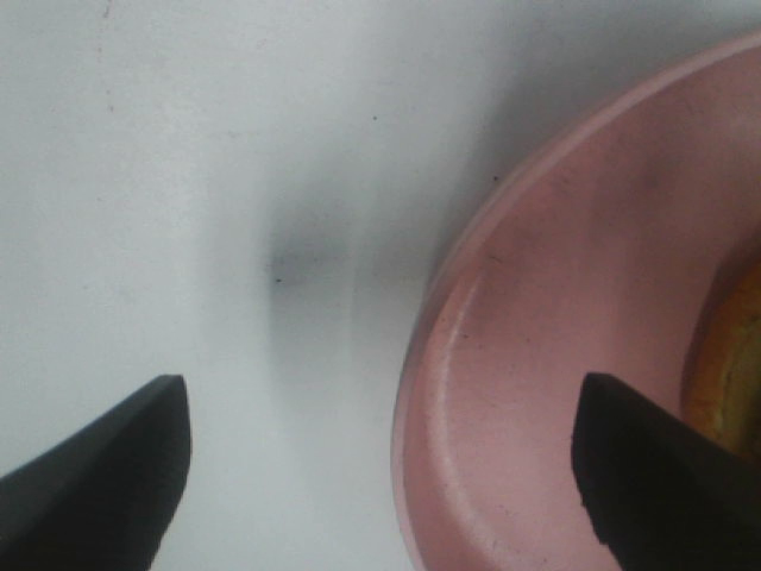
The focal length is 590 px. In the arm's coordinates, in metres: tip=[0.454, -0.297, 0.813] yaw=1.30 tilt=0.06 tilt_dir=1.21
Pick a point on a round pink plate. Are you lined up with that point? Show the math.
Round pink plate: pixel (559, 320)
Where the gripper would land: (365, 307)
Offset right in the picture ~ 0.053 m
Offset up in the picture ~ -0.002 m
Picture right, in the arm's axes = (cos(yaw), sin(yaw)) = (cos(1.30), sin(1.30)) = (0.267, 0.964)
Picture up, in the arm's axes = (-sin(yaw), cos(yaw)) = (-0.964, 0.267)
Move = offset right * picture right + offset up * picture up = 0.053 * (0.267, 0.964) + (-0.002) * (-0.964, 0.267) = (0.016, 0.051) m
Goal = tip + move = (0.454, -0.297) + (0.016, 0.051) = (0.470, -0.246) m
Length of the move = sqrt(0.016**2 + 0.051**2) = 0.053 m
Lined up (within 0.02 m)? 0.053 >= 0.02, so no
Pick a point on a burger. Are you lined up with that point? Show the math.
Burger: pixel (728, 357)
Where the gripper would land: (365, 307)
Offset right in the picture ~ 0.089 m
Offset up in the picture ~ -0.003 m
Picture right, in the arm's axes = (cos(yaw), sin(yaw)) = (cos(1.30), sin(1.30)) = (0.267, 0.964)
Picture up, in the arm's axes = (-sin(yaw), cos(yaw)) = (-0.964, 0.267)
Move = offset right * picture right + offset up * picture up = 0.089 * (0.267, 0.964) + (-0.003) * (-0.964, 0.267) = (0.027, 0.085) m
Goal = tip + move = (0.454, -0.297) + (0.027, 0.085) = (0.481, -0.212) m
Length of the move = sqrt(0.027**2 + 0.085**2) = 0.089 m
Lined up (within 0.02 m)? 0.089 >= 0.02, so no
